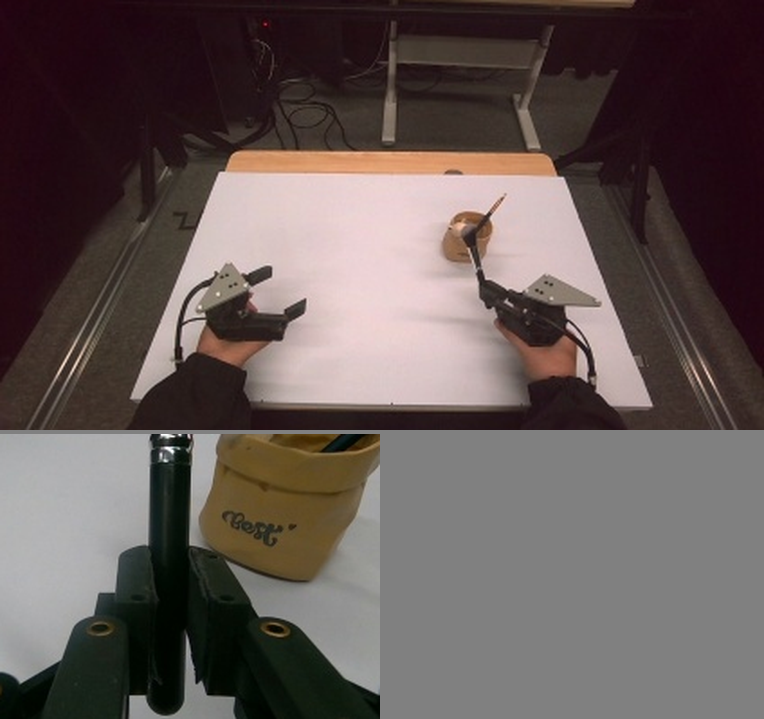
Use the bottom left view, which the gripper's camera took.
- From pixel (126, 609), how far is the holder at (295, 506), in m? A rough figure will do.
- 0.12 metres
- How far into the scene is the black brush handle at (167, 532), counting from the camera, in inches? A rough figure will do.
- 3 inches
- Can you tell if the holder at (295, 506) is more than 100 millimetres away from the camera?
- yep
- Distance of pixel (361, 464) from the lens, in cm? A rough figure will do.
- 16 centimetres
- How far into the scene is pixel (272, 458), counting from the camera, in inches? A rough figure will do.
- 6 inches
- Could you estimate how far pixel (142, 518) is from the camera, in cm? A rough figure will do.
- 25 centimetres
